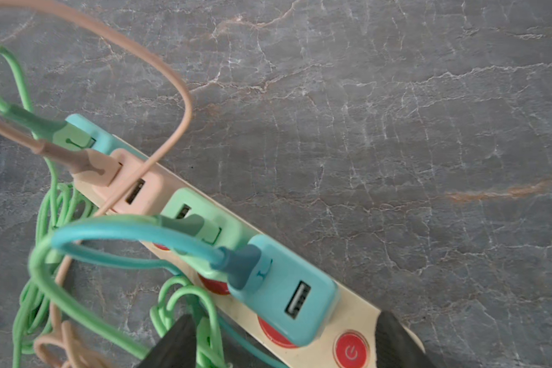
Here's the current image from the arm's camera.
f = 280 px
- the teal adapter @ (x=290, y=288) from gripper fingertips (m): 0.016
